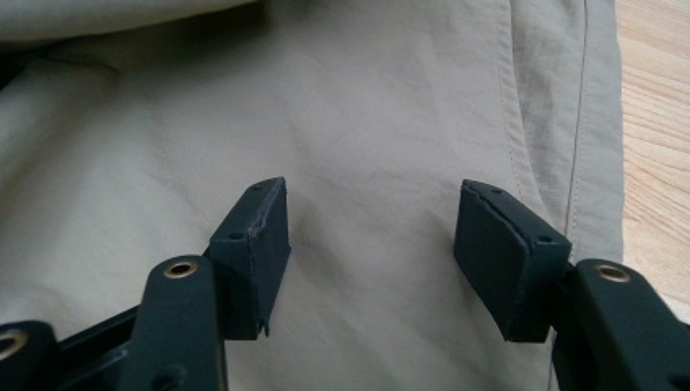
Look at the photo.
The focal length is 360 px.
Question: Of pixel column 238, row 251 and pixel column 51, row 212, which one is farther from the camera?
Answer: Pixel column 51, row 212.

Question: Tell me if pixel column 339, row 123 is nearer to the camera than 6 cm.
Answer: No.

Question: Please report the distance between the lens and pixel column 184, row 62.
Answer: About 14.5 cm.

